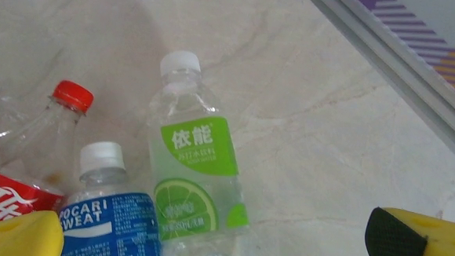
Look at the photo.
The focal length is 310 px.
- end effector lateral offset to the lime-label bottle seen at 197,179: Left by 0.009 meters
- EE-frame delta to the blue-label bottle seen at 107,234: Left by 0.062 meters; down by 0.074 meters; forward by 0.062 meters
- depth at the lime-label bottle seen at 197,179: 0.192 meters
